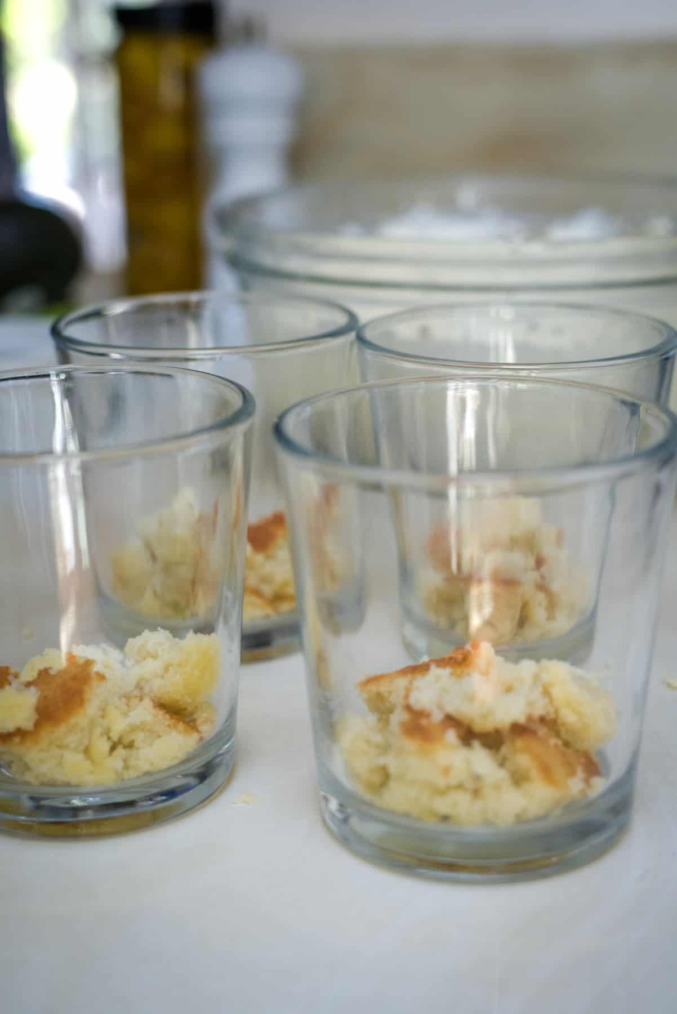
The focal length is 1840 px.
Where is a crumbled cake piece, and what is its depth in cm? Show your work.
Pixel: (477, 737)
Endpoints: (339, 745), (613, 729)
Size in pixels = √((613 − 339)² + (745 − 729)²) = 274 px
Real size ≈ 5.7 cm
Depth = focal length × real size / size in pixels = 1840 × 5.7 / 274 = 38.3 cm
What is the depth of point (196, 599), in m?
0.408
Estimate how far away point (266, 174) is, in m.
0.857
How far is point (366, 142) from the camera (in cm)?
87.8
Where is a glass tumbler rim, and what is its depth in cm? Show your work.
Pixel: (196, 300)
Endpoints: (50, 330), (358, 321)
Size in pixels = √((358 − 50)² + (330 − 321)²) = 308 px
Real size ≈ 8.3 cm
Depth = focal length × real size / size in pixels = 1840 × 8.3 / 308 = 49.6 cm
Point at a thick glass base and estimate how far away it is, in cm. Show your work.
Pixel: (482, 841)
Endpoints: (339, 837), (619, 835)
Size in pixels = √((619 − 339)² + (837 − 835)²) = 280 px
Real size ≈ 5.9 cm
Depth = focal length × real size / size in pixels = 1840 × 5.9 / 280 = 38.8 cm
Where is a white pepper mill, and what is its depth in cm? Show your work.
Pixel: (246, 119)
Endpoints: (222, 283), (258, 23)
Size in pixels = √((258 − 222)² + (283 − 23)²) = 262 px
Real size ≈ 12.0 cm
Depth = focal length × real size / size in pixels = 1840 × 12.0 / 262 = 84.3 cm
